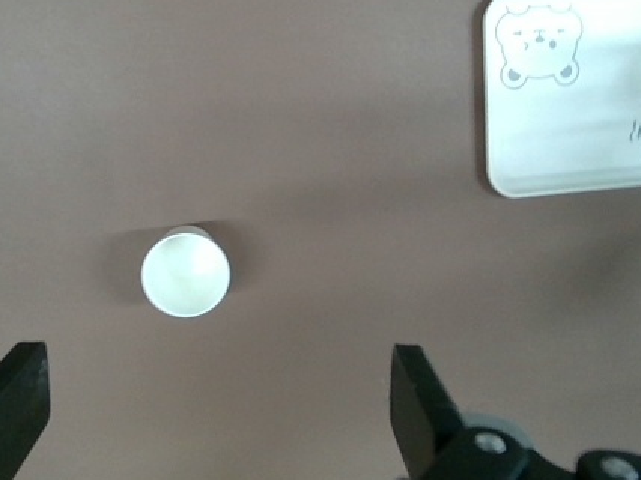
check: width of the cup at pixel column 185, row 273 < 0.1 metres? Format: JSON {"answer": true}
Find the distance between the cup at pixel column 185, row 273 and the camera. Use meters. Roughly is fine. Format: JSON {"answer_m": 0.54}
